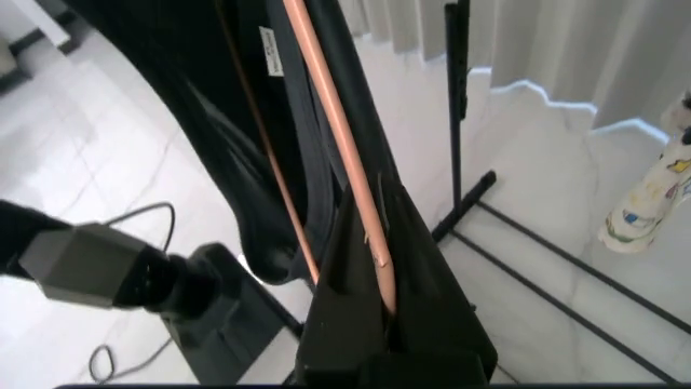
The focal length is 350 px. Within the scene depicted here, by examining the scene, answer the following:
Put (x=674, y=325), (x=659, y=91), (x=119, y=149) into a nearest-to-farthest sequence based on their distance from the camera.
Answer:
(x=674, y=325) → (x=659, y=91) → (x=119, y=149)

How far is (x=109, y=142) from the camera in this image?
203.7 centimetres

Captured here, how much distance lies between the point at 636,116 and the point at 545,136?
10.90 inches

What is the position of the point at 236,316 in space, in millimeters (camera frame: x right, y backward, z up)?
(-158, -508, -178)

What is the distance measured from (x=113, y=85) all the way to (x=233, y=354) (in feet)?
8.553

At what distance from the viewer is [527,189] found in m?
1.189

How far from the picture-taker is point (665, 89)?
1044 millimetres

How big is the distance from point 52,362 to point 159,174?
0.885 m

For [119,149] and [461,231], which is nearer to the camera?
[461,231]

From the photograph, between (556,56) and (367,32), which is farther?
(367,32)

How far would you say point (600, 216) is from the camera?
3.513ft

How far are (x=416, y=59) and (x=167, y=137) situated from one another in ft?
4.503

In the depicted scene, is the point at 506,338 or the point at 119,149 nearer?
the point at 506,338

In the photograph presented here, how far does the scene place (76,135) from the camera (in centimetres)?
219.7

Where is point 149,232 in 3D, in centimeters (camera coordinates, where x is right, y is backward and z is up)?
(-88.0, -155.4, -17.0)

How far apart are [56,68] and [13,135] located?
0.763 meters

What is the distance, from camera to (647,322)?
89.2 centimetres

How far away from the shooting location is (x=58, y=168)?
2.056 m

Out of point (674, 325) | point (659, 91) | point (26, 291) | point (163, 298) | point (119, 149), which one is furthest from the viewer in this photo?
point (119, 149)

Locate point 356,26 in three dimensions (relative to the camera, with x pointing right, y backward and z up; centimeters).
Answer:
(6.7, -186.5, 90.9)

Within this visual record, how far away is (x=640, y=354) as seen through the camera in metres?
0.864

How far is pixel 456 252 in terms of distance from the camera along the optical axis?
114.1 centimetres

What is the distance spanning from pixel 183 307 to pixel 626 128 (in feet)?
4.785
